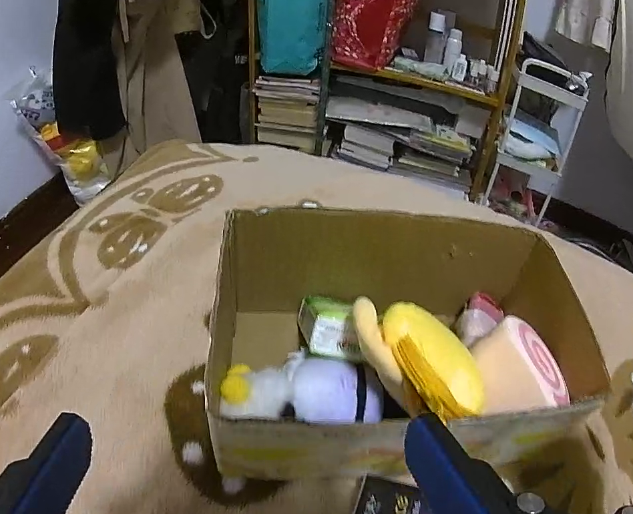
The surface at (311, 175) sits 54.3 cm from the camera.
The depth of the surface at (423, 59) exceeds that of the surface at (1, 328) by 74.8 cm.
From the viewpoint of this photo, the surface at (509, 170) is 123.3 cm away.
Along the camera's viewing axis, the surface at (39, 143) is 93.5 cm out.
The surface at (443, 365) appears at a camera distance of 21.1 cm.
